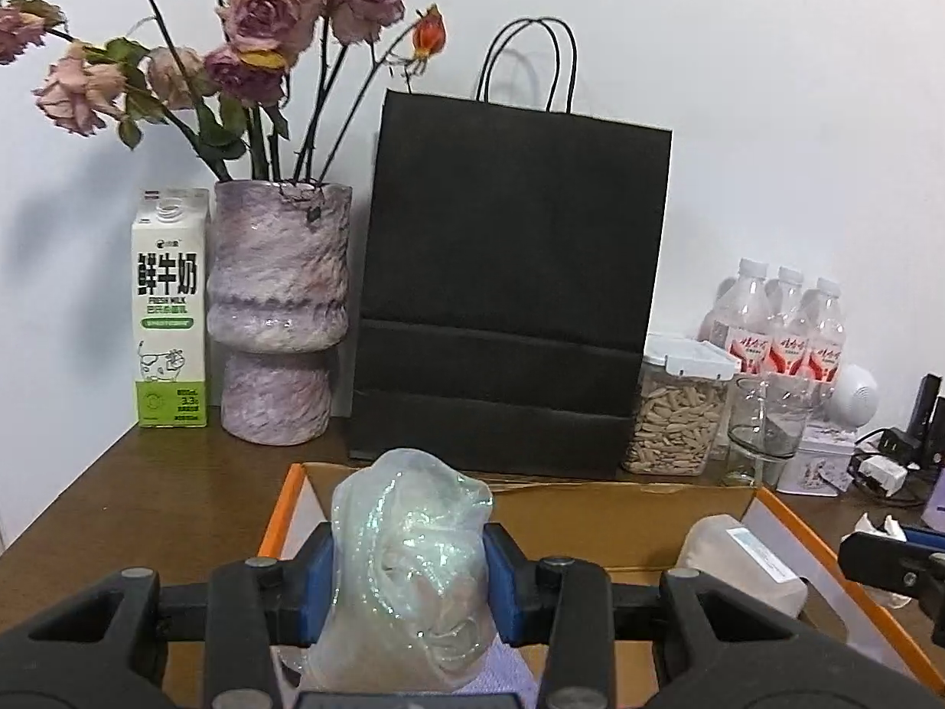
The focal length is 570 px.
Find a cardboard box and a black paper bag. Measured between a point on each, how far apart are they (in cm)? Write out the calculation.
Cardboard box: at (622, 527), depth: about 36.7 cm
Black paper bag: at (516, 227), depth: about 46.4 cm
Difference across the image: about 23.9 cm
Depth difference = 46.4 - 36.7 = 9.7 cm
Total distance = sqrt(difference across the image^2 + depth difference^2) = sqrt(23.9^2 + 9.7^2) = 25.8 cm
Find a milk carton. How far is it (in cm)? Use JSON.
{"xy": [171, 220], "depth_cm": 48.3}
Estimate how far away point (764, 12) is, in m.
0.461
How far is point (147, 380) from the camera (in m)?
0.521
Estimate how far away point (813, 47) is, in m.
0.468
